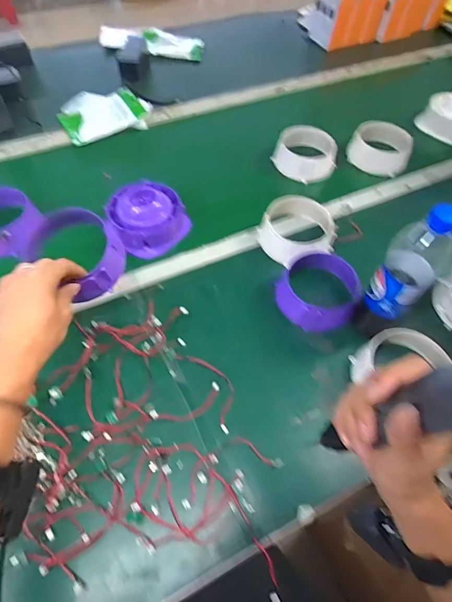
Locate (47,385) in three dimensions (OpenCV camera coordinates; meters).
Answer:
(-0.241, 0.115, 0.496)

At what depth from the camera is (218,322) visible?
566 millimetres

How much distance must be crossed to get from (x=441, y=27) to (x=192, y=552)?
70.09 inches

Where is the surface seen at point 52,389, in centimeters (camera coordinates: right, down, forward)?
(-23.3, 11.9, 49.3)

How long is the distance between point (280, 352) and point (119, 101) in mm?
721

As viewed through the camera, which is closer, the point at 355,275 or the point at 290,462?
the point at 290,462

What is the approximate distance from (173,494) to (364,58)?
49.13 inches

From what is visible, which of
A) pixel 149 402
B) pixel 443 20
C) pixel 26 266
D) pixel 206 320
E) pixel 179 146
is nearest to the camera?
pixel 26 266

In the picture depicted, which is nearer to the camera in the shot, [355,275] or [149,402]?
[149,402]

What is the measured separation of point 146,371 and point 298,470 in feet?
0.783

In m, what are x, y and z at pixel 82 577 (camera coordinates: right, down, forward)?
(-0.151, 0.291, 0.386)

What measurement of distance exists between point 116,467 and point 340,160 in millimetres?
745

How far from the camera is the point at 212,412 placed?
0.490 m

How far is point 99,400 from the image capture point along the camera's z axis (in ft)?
1.598

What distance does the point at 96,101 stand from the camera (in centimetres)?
88.2

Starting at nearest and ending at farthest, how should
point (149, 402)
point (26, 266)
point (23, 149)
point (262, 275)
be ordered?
point (26, 266) < point (149, 402) < point (262, 275) < point (23, 149)

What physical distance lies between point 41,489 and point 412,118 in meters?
1.148

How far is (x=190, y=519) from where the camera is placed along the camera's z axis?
420mm

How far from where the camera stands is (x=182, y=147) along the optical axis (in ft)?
3.086

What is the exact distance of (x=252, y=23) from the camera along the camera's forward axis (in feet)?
3.895

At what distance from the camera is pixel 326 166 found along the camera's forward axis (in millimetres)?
844

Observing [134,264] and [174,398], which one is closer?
[174,398]

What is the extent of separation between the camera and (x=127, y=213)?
64.6cm
